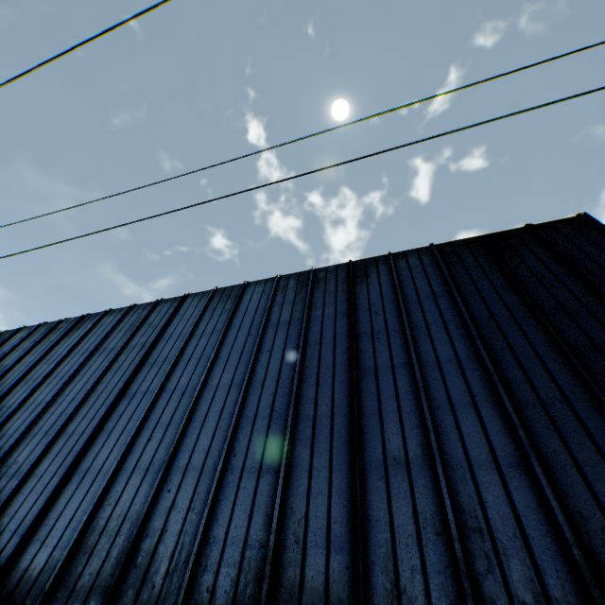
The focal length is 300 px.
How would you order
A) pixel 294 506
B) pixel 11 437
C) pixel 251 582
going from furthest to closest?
pixel 11 437
pixel 294 506
pixel 251 582

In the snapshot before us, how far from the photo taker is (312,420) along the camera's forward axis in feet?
22.1

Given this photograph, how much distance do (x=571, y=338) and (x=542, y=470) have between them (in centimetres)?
308

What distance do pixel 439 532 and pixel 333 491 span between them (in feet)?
5.79

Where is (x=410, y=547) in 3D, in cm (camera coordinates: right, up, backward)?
(164, -372, -458)

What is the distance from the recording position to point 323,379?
7496 mm

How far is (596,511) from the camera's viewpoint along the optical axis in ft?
14.1

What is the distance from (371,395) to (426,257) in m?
5.55

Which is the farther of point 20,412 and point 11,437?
point 20,412

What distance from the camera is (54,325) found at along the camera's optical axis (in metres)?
14.6

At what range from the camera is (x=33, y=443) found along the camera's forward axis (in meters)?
8.84

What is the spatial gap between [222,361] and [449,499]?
21.5ft

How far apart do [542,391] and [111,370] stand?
12.2m

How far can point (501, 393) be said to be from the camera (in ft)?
19.1

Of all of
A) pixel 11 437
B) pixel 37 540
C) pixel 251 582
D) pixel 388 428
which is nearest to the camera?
pixel 251 582

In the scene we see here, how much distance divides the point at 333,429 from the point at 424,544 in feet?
7.86

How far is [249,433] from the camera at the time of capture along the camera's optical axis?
6953 millimetres

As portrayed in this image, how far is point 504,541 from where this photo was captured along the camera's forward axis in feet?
14.2

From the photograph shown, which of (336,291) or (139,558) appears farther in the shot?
(336,291)

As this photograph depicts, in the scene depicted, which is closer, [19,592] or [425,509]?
[425,509]

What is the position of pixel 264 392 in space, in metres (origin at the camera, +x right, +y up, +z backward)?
(-0.98, -2.31, -7.74)

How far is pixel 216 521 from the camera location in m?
5.70

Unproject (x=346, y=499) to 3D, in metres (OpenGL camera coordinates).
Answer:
(0.77, -3.47, -5.33)
